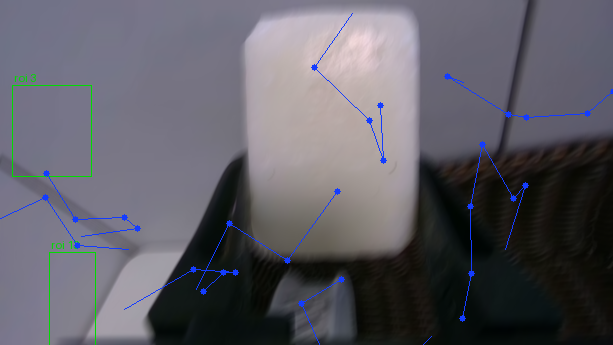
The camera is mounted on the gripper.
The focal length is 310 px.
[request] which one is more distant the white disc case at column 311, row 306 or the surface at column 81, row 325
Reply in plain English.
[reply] In this photo, of the white disc case at column 311, row 306 and the surface at column 81, row 325, the more distant one is the surface at column 81, row 325.
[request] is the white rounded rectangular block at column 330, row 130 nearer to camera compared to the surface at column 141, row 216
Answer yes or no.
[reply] yes
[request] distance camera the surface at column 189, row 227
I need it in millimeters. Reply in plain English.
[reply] Along the camera's viewing axis, the surface at column 189, row 227 is 334 mm out.
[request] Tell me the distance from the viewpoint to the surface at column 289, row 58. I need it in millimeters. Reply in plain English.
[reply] Seen from the camera, the surface at column 289, row 58 lies at a depth of 92 mm.
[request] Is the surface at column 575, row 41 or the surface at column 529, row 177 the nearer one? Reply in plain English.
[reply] The surface at column 575, row 41 and the surface at column 529, row 177 differ in depth, and the closer of them is the surface at column 575, row 41.
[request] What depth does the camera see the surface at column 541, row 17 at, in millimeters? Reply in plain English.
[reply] Looking through the camera, the surface at column 541, row 17 is about 143 mm away.
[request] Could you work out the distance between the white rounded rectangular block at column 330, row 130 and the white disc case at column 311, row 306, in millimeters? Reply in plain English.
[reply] Taking depth into account, the white rounded rectangular block at column 330, row 130 and the white disc case at column 311, row 306 are 109 mm apart.
